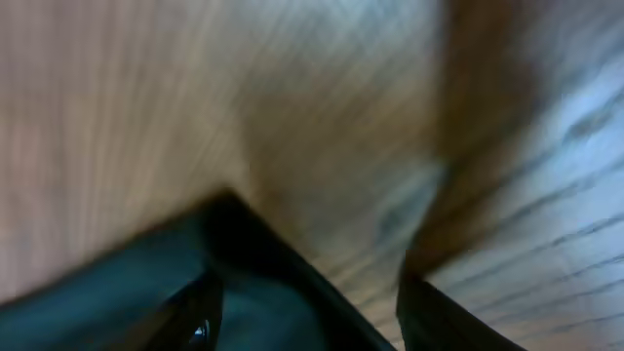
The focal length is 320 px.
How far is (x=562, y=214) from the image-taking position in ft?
0.23

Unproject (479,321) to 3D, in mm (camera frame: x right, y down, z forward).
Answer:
(34, 30, 63)

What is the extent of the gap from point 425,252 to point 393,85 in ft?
0.17

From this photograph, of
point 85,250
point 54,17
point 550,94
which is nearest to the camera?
point 550,94

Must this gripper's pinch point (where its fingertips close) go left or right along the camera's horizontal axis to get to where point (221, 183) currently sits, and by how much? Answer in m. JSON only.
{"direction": "left", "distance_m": 0.027}

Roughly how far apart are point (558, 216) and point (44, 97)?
146 mm

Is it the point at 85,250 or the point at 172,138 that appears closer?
the point at 172,138

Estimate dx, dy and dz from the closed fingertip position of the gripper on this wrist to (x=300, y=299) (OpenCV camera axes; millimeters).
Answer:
(-3, 12, 23)

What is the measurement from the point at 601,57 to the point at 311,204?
68mm

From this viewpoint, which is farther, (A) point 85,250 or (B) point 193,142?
(A) point 85,250

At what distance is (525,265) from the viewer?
0.269ft

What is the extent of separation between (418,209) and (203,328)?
0.06m

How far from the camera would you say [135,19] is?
2.86 inches

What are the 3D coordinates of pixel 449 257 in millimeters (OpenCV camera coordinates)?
(39, 24, 88)

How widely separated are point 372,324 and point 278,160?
0.08 m

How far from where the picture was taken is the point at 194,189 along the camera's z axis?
4.06 inches

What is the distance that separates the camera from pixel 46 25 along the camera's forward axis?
81 mm

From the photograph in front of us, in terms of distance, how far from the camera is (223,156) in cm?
9.1

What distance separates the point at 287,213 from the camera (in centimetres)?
9.7

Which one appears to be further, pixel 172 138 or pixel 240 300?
pixel 240 300

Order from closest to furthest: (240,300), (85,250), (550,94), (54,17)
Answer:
(550,94) → (54,17) → (240,300) → (85,250)

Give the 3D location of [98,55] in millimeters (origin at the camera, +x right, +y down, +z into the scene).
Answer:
(-55, -31, 82)

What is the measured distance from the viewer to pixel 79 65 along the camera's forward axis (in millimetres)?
86

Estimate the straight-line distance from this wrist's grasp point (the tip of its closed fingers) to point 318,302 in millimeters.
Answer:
25

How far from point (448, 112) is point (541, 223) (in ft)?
0.12

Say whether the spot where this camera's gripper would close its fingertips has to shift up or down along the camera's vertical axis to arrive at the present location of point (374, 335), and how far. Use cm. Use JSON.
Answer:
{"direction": "down", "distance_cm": 2.7}

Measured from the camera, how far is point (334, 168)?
0.08m
